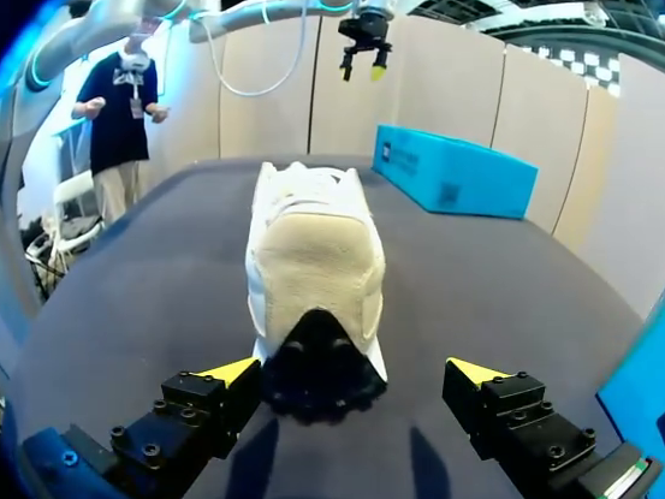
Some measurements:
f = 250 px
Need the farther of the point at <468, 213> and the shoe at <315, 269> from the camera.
The point at <468, 213>.
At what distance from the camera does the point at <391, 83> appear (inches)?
About 59.9 inches.
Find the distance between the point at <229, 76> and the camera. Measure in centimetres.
About 146.8 centimetres.
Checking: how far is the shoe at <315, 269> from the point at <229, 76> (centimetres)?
About 206.1 centimetres.
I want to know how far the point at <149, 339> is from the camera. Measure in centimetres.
About 17.0 centimetres.
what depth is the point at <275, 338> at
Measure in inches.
About 4.3 inches.
